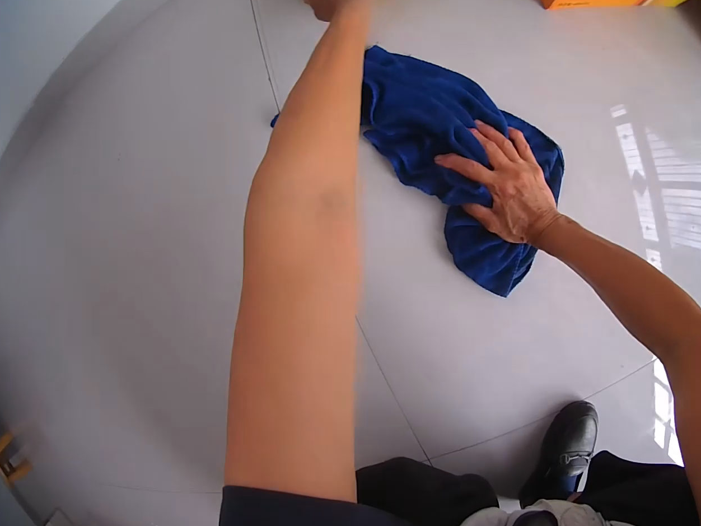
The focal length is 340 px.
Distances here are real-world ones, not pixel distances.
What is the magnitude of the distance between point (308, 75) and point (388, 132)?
0.14 metres

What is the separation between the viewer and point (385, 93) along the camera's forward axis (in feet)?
1.10

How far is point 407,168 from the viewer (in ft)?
1.16

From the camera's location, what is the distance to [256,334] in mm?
157

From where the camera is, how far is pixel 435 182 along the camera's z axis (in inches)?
13.52

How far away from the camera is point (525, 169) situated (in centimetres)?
31.4

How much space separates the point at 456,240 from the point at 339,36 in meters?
0.24

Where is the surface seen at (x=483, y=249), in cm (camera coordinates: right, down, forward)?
(14.4, -1.5, 35.5)

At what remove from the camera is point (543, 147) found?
0.32 m

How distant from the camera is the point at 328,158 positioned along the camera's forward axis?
19.9cm

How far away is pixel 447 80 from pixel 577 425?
484mm

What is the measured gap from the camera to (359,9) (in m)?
0.24

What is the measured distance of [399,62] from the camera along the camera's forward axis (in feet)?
1.09

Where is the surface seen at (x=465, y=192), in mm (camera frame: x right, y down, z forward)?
(113, -71, 322)

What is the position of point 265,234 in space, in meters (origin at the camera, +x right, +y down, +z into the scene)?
(-0.046, -0.014, 0.180)

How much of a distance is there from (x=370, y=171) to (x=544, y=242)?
20.1 cm
